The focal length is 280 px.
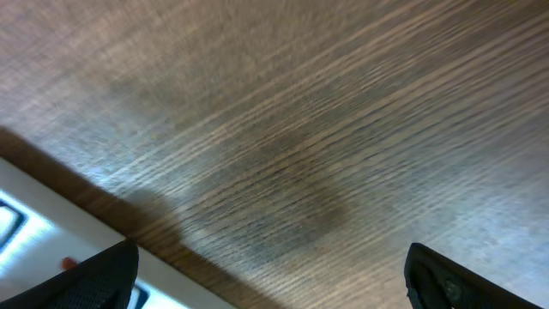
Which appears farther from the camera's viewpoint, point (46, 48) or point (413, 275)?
point (46, 48)

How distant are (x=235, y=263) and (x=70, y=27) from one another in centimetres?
12.4

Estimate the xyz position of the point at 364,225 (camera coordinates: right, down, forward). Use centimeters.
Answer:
(4.1, 3.2, 12.2)

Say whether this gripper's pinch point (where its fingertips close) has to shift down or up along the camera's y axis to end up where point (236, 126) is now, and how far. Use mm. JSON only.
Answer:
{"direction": "up", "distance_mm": 46}

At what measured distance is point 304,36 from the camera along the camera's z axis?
0.115 m

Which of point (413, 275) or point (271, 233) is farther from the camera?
point (271, 233)

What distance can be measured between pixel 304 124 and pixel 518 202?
100 millimetres

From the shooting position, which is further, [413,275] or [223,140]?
[223,140]

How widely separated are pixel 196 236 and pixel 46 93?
90mm

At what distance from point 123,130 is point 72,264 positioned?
5.7cm

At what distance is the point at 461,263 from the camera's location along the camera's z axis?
12.3 cm

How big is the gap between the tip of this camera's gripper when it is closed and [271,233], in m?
0.029

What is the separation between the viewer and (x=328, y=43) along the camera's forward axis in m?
0.115

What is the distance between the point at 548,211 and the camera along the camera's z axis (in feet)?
0.395

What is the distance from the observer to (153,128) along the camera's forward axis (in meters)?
0.120

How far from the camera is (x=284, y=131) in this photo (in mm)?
119

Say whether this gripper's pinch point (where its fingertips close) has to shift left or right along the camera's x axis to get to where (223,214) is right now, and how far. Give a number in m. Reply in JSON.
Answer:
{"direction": "left", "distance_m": 0.021}

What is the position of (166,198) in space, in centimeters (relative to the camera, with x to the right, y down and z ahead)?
(-4.6, 2.0, 12.3)

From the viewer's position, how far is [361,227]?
12.3 cm

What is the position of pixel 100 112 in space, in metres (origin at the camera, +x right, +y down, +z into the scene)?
(-0.074, -0.018, 0.120)

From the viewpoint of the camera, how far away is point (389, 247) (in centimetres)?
12.3

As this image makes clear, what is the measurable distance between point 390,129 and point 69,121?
0.139 meters

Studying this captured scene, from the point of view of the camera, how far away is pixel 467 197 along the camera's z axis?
120mm

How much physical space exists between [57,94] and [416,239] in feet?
0.556

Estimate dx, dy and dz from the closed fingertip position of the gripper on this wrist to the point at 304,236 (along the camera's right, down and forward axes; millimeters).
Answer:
(14, 2, 29)
